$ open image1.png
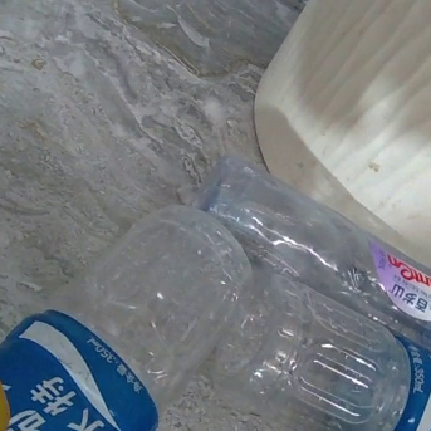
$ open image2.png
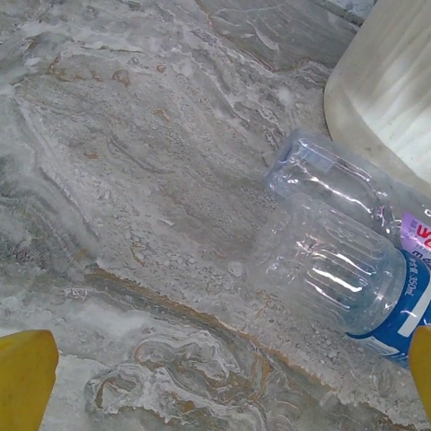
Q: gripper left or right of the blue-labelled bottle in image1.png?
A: Right.
